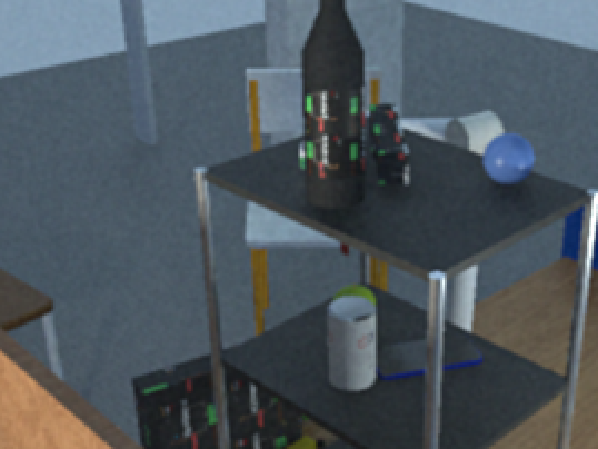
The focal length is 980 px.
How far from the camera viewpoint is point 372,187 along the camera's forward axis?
1279 millimetres

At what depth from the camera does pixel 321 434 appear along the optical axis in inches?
70.32

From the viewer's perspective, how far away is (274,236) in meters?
2.93

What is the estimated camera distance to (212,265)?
140.1 cm

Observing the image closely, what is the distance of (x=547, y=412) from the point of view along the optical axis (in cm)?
181.1

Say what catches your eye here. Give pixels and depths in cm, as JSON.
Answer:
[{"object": "phone", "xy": [414, 356], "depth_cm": 143.5}]

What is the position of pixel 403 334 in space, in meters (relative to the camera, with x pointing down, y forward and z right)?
(0.170, 1.506, 0.162)

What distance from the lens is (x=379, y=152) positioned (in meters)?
1.27

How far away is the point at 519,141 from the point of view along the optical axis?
1245 millimetres

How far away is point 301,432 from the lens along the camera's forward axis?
176.4 centimetres
